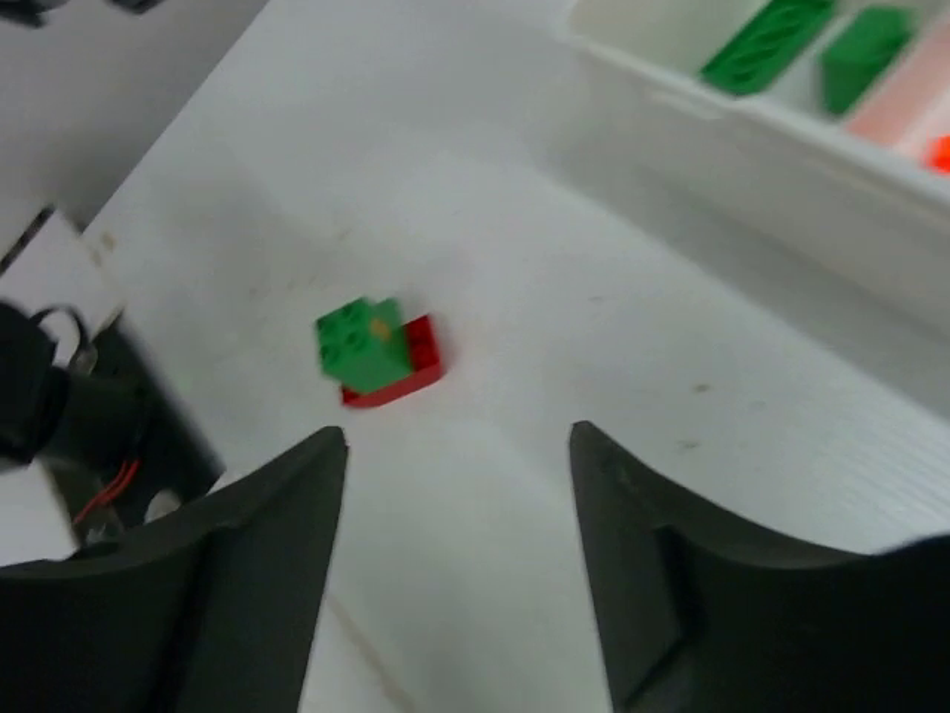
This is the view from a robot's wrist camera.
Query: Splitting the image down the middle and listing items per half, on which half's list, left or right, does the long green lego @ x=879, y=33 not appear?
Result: left
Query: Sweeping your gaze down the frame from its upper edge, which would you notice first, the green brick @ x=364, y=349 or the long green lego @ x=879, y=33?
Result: the long green lego
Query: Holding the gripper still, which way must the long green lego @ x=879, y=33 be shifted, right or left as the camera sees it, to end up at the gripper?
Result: left
